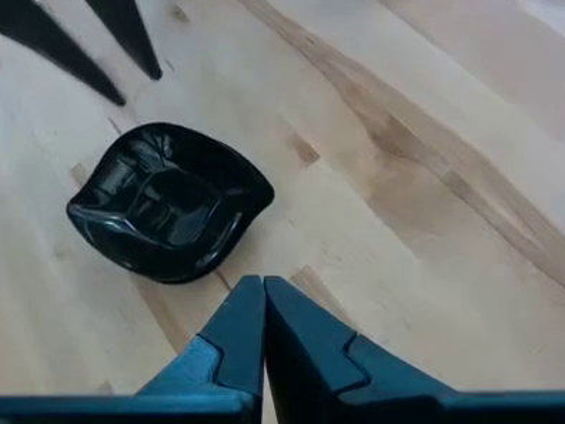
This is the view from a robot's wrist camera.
The spot at (129, 23) vs the spot at (520, 150): is the first one nearer the camera?
Answer: Yes
The spot at (131, 351) vs the spot at (408, 373): is the first one nearer the camera?
Answer: No
The spot at (156, 46) vs the spot at (383, 90): is the first one nearer the camera?
Answer: No
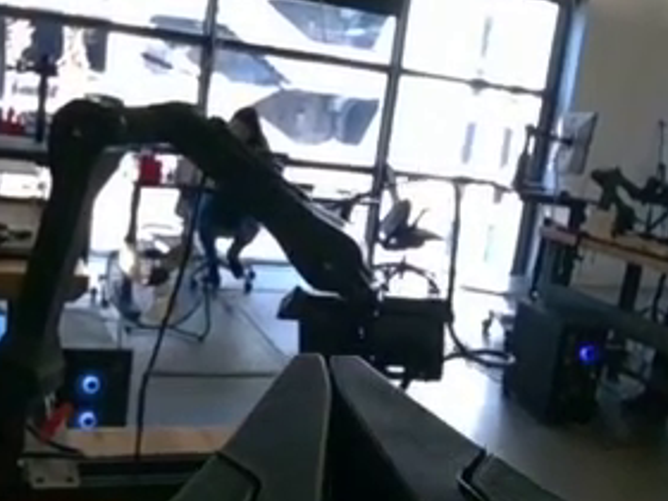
The spot at (554, 199) vs the spot at (316, 213): is the first one nearer the camera?
Answer: No
The spot at (270, 227) vs the spot at (227, 36): is the first one nearer the camera?
Answer: Yes
The spot at (70, 127) vs the spot at (113, 237): is the first one nearer the camera?
Answer: Yes
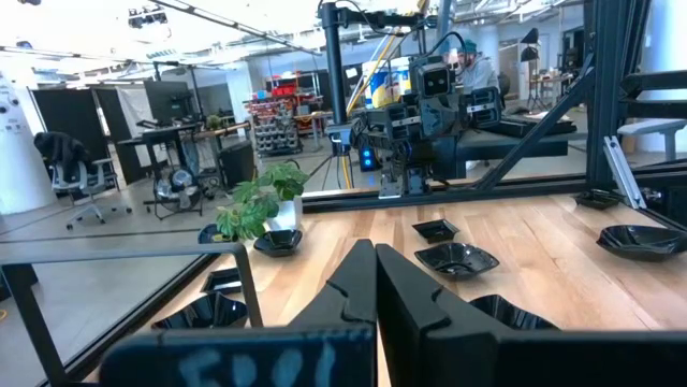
The spot at (301, 118) vs the spot at (161, 238): is the first one nearer the camera?
Answer: No
The spot at (66, 106) vs the spot at (79, 318): is the first one nearer the camera?
Answer: No
The spot at (191, 41) vs the spot at (513, 269): is the first one nearer the camera?
Answer: No
